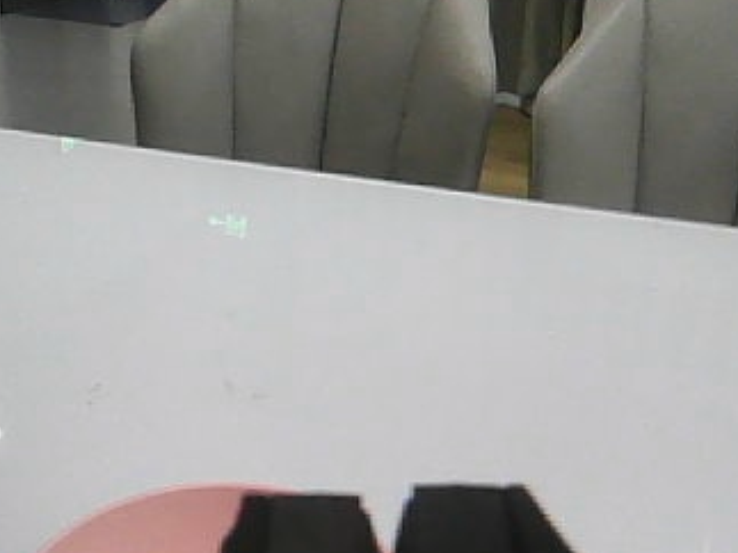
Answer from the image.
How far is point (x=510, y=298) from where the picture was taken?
Around 77.0 centimetres.

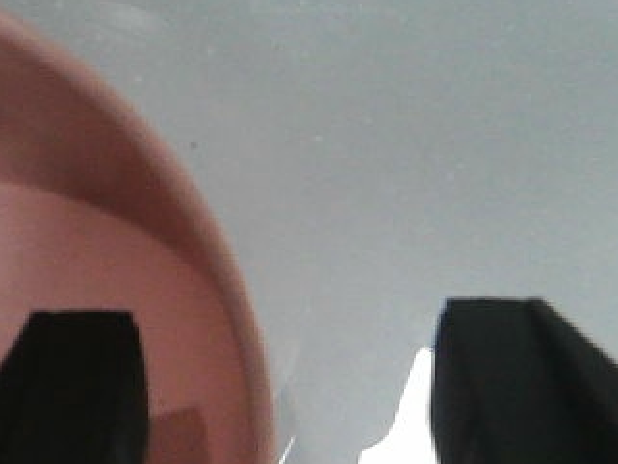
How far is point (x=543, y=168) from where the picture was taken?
Around 17.9 centimetres.

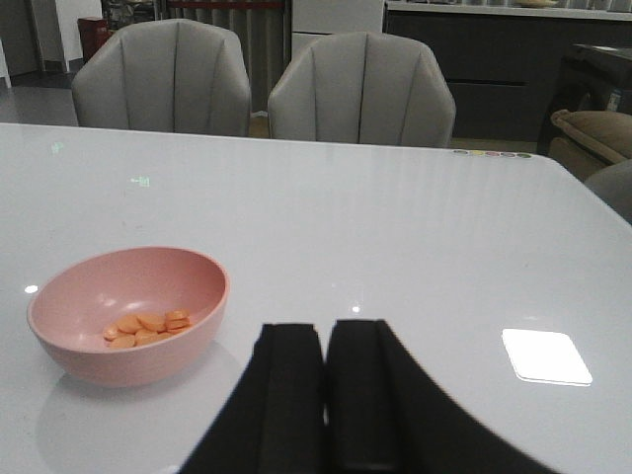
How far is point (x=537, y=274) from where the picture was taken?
Around 51.0 centimetres.

